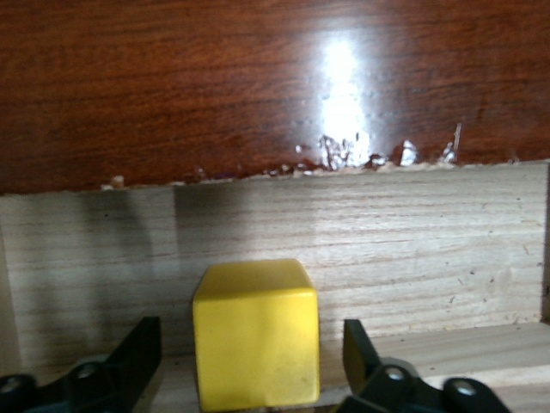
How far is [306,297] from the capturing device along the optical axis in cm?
13.1

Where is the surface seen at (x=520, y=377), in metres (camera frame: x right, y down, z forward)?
(0.114, 0.079, 0.154)

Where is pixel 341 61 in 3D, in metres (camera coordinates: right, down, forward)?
(0.017, -0.038, 0.086)

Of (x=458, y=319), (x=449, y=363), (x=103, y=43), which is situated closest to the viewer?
(x=103, y=43)

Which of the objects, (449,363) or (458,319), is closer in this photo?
(449,363)

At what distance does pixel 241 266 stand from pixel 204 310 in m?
0.042

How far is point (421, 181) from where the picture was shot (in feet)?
0.584

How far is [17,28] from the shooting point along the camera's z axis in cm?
8.0

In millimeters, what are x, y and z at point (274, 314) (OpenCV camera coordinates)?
(-1, 42, 130)

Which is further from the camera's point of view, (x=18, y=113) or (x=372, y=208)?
(x=372, y=208)

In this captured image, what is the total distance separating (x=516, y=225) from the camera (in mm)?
184

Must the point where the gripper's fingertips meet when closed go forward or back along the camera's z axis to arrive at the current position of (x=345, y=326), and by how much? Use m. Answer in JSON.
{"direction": "back", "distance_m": 0.022}

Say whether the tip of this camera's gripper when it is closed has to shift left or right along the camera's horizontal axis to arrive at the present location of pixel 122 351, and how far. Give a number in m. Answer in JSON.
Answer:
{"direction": "left", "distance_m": 0.045}

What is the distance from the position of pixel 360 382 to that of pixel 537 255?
0.141m

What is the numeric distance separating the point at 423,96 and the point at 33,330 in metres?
0.208

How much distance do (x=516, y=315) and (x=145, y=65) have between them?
0.225 meters

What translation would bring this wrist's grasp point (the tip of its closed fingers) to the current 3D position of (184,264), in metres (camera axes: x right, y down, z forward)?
(-0.038, -0.030, 0.010)

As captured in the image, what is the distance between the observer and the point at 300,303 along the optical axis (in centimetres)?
13.1

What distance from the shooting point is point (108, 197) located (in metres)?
0.168

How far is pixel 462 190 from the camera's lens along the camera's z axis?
0.180 metres

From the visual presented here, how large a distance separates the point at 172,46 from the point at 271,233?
110 millimetres

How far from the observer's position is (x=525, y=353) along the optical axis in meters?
0.166

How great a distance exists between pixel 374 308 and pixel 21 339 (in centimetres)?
18.7

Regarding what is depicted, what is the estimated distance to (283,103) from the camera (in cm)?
8.5

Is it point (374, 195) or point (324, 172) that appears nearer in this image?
point (324, 172)

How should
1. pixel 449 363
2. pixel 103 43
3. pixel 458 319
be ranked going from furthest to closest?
pixel 458 319
pixel 449 363
pixel 103 43

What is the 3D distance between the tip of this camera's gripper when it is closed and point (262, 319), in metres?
0.038
